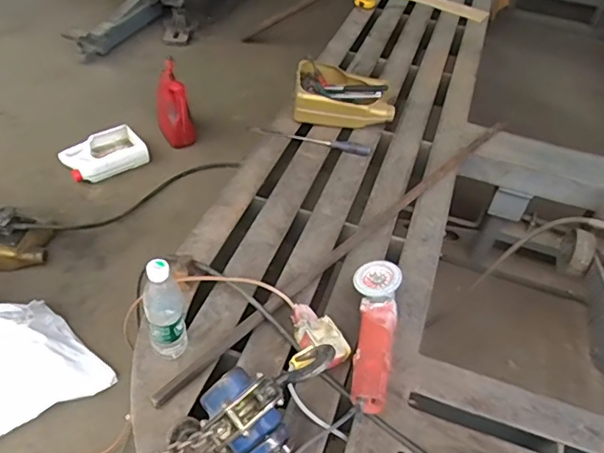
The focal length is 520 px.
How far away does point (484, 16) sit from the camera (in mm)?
2129

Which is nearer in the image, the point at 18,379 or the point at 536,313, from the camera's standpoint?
the point at 18,379

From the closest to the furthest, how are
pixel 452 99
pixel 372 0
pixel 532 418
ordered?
pixel 532 418
pixel 452 99
pixel 372 0

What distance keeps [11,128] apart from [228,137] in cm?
93.5

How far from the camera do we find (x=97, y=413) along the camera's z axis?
1375mm

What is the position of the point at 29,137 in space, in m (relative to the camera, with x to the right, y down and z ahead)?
(-1.157, -0.379, 2.187)

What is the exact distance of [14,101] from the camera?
2.40 m

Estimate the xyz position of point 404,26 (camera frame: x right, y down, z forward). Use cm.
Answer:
(40.7, -79.2, 203.8)

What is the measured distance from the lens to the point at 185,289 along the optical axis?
101.8 centimetres

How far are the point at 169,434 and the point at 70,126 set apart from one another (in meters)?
1.82

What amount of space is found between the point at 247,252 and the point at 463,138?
31.16 inches

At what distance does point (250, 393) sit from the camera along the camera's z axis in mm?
766

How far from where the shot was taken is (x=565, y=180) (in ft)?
4.75

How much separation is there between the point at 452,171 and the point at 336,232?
39.5cm

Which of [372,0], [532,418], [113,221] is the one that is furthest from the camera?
[372,0]

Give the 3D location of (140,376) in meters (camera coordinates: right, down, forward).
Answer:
(-0.279, 0.259, 0.893)

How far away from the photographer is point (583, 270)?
1.43 m

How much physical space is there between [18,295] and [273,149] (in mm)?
1056

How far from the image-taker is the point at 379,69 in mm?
1719

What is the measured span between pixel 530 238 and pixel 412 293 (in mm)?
781

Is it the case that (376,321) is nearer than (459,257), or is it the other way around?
(376,321)

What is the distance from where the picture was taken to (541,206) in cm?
153.1

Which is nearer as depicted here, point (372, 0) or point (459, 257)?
point (459, 257)
